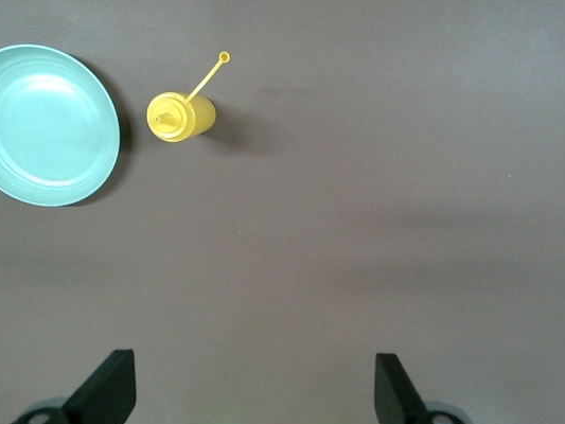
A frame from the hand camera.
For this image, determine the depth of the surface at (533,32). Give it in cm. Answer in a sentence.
The camera sees the surface at (533,32) at a depth of 51.6 cm.
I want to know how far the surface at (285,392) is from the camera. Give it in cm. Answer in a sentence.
From the viewpoint of this photo, the surface at (285,392) is 64.4 cm away.
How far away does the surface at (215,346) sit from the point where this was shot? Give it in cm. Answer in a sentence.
The camera sees the surface at (215,346) at a depth of 62.2 cm.
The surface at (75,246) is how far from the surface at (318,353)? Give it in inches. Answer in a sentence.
The actual distance between the surface at (318,353) and the surface at (75,246) is close to 15.3 in.
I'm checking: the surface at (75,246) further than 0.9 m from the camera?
no
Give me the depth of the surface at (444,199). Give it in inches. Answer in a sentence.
The surface at (444,199) is at a depth of 22.4 in.
